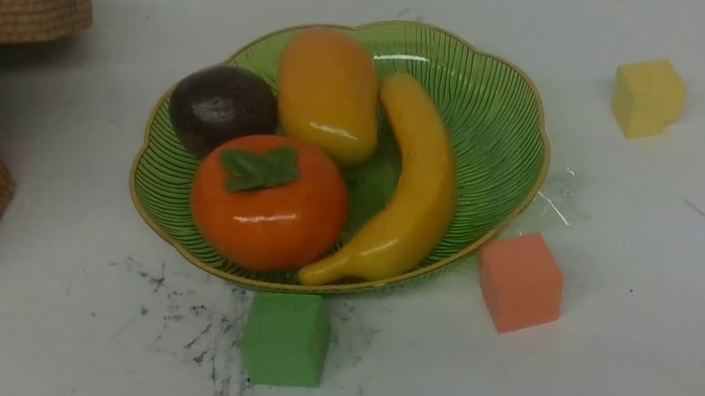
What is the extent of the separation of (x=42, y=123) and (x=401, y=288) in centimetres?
31.1

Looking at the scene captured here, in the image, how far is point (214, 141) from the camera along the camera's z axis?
1.685 feet

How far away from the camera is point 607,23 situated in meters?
0.630

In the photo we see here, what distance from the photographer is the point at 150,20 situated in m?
0.706

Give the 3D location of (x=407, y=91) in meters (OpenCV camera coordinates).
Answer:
(0.035, -0.068, 0.527)

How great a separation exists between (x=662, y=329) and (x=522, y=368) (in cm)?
7.9

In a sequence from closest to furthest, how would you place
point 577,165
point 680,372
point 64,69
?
1. point 680,372
2. point 577,165
3. point 64,69

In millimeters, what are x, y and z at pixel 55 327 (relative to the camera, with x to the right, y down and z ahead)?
(-165, 73, 478)

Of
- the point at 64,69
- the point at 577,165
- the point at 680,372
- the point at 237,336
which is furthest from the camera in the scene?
the point at 64,69

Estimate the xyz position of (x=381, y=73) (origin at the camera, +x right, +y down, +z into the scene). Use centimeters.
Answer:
(2.0, -8.5, 57.1)

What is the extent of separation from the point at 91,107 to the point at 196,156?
5.54 inches

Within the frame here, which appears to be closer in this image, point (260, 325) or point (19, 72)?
point (260, 325)

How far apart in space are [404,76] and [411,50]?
0.117 ft

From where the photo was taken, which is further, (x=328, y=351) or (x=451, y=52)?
(x=451, y=52)

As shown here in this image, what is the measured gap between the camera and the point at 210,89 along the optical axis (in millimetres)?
511

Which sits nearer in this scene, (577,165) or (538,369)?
(538,369)

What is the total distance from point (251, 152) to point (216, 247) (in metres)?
0.057

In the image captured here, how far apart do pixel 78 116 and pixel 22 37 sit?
6.4 centimetres

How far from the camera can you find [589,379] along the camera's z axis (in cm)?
40.3

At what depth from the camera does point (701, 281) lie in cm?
43.8

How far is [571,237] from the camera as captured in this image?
1.558 feet

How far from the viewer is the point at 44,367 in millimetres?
458

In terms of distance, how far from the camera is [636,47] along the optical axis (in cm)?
60.4
